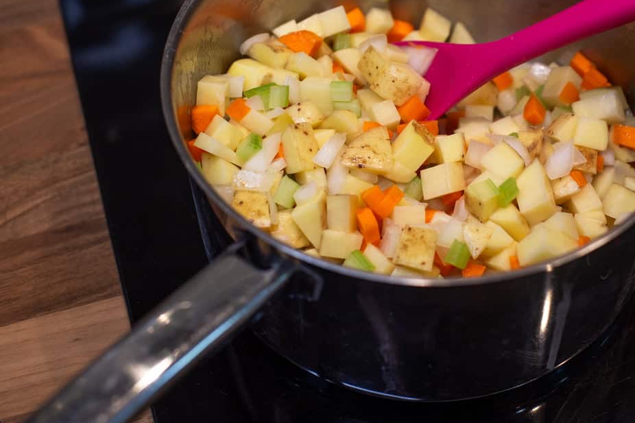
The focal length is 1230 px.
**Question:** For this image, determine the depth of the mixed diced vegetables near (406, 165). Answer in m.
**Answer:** 0.474 m.

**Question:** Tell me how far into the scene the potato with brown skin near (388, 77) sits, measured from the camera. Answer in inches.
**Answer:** 19.6 in.

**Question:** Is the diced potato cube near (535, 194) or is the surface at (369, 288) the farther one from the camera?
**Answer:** The diced potato cube near (535, 194).

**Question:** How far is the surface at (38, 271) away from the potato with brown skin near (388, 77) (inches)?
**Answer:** 6.2 in.

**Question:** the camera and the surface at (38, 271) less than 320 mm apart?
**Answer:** Nope.

